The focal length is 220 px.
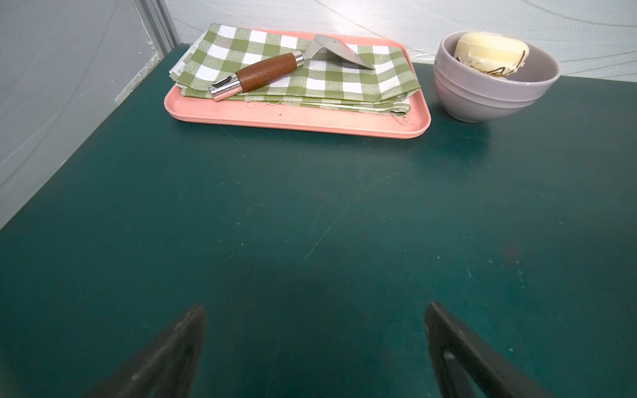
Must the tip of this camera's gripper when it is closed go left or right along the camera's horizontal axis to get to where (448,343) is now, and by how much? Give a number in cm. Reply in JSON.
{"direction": "right", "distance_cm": 4.8}

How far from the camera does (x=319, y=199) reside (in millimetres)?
205

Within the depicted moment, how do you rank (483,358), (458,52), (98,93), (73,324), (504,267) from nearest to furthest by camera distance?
(483,358), (73,324), (504,267), (458,52), (98,93)

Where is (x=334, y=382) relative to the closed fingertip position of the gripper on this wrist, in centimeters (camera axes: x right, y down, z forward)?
(1.1, 5.3, 3.5)

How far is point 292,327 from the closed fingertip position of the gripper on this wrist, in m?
0.062

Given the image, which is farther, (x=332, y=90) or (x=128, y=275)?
(x=332, y=90)

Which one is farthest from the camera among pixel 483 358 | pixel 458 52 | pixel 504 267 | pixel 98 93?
pixel 98 93

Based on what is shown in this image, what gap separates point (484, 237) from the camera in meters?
0.188

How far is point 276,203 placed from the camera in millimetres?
202

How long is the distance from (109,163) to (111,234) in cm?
8.7

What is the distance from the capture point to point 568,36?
0.328m

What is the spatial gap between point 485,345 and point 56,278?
0.854ft

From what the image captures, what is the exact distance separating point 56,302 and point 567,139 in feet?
1.668

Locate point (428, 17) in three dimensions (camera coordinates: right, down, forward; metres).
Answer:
(0.164, -0.242, 0.323)

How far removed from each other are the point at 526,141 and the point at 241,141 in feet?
1.075

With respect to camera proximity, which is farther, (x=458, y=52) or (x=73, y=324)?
(x=458, y=52)

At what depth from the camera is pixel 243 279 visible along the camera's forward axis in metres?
0.164

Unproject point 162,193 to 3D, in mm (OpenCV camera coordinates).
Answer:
(-142, -1, 206)

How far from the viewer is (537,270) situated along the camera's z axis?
173 mm

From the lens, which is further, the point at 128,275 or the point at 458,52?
the point at 458,52

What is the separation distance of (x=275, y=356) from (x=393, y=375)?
7.2 cm

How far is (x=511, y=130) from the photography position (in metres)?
0.270

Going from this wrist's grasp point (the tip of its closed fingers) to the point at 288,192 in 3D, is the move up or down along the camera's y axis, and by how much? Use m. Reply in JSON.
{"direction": "up", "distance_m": 0.052}

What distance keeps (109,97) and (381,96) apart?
37.4cm

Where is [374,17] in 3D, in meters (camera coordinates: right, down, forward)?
(0.086, -0.245, 0.328)

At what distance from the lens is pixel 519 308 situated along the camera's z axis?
0.514 feet

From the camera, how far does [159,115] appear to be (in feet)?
0.895
